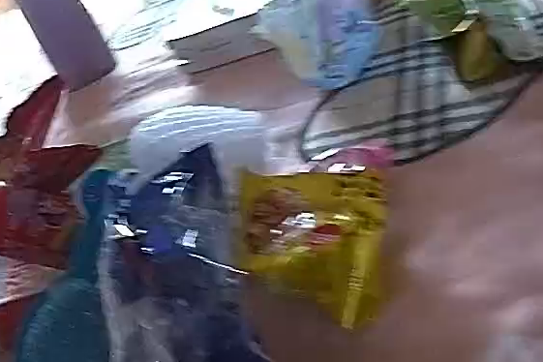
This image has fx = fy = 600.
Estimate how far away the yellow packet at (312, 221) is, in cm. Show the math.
True size ~ 5.0 cm
Edges: (311, 171), (315, 304)
Apparent size = sqrt((315 - 311)**2 + (304 - 171)**2) = 133 px
Distance = focal length * true size / apparent size = 600 * 5.0 / 133 = 22.6 cm
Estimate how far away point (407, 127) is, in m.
0.293
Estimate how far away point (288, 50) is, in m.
0.327
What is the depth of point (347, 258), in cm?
21.1
